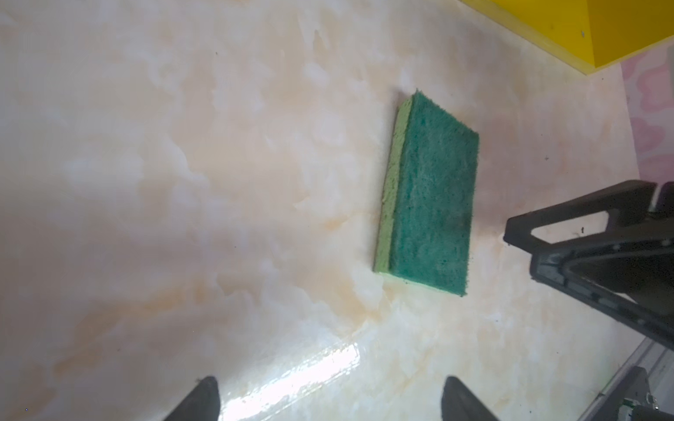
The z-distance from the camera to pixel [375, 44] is 8in.
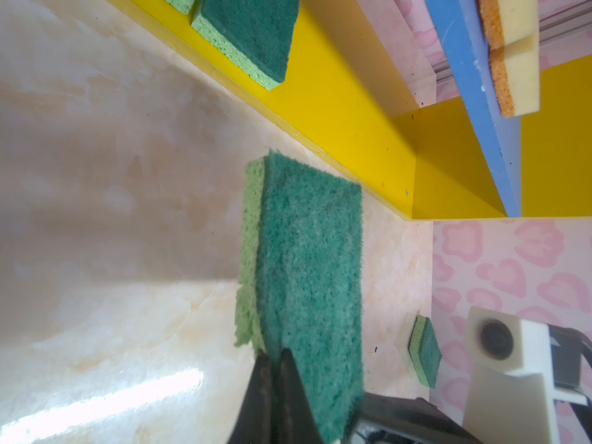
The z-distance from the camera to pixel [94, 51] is 5in.
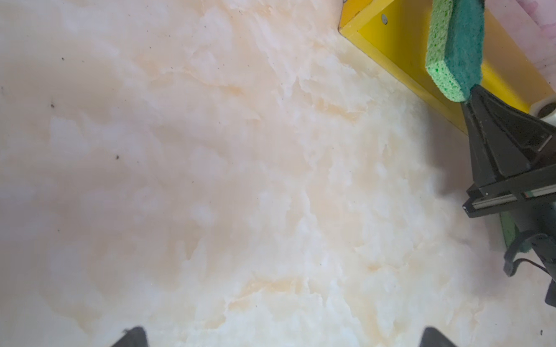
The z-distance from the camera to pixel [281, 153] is 9in.
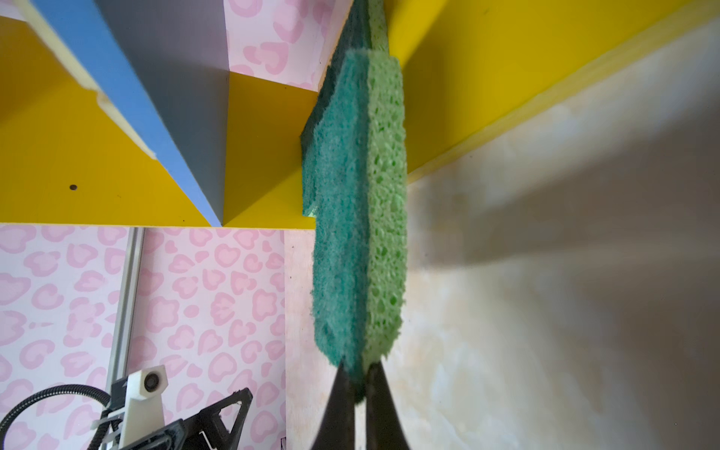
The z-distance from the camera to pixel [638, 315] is 3in.
